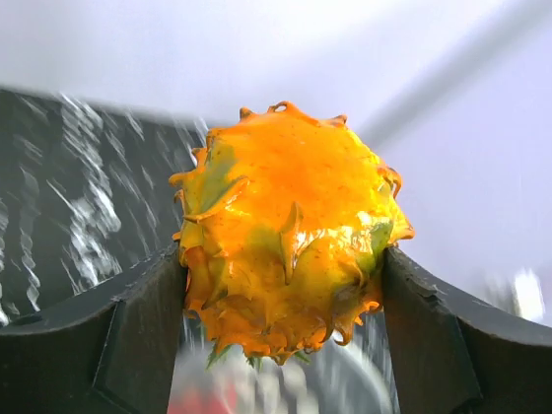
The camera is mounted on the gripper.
larger camera distance the spot at pixel (294,253) or the spot at pixel (129,404) = The spot at pixel (294,253).
the spot at pixel (54,215) vs the spot at pixel (232,213) farther = The spot at pixel (54,215).
the spot at pixel (318,73) depth from viewpoint = 710 mm.
the spot at pixel (188,400) distance from viewpoint = 473 mm.
